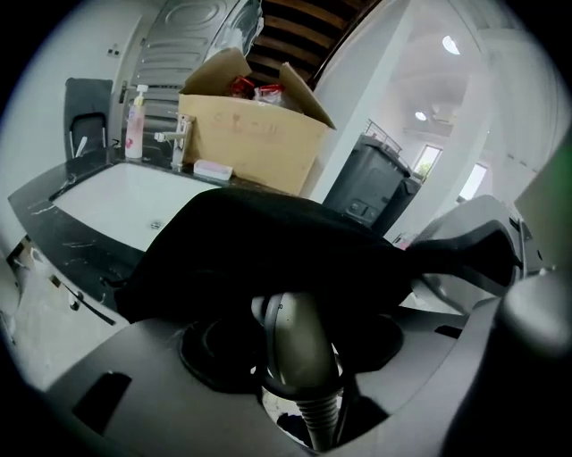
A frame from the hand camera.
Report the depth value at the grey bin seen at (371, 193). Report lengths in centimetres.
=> 90 cm
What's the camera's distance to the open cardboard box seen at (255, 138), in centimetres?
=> 39 cm
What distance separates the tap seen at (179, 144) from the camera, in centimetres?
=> 32 cm
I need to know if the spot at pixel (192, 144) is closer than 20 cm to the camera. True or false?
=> false
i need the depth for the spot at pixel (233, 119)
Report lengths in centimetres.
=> 34 cm
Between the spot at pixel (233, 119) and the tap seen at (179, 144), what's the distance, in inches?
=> 8 in
